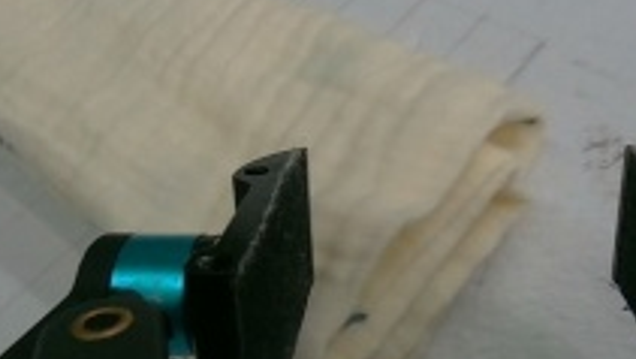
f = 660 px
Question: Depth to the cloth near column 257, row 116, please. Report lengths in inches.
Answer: 5.3 inches

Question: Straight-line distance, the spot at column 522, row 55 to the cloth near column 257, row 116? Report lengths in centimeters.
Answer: 7.8 centimeters

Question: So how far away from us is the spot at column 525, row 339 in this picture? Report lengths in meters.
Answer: 0.125 meters

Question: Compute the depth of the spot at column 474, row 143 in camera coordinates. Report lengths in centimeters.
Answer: 10.7 centimeters

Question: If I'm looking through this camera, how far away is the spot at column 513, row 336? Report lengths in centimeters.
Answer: 12.6 centimeters

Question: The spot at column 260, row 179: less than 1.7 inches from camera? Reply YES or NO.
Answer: NO

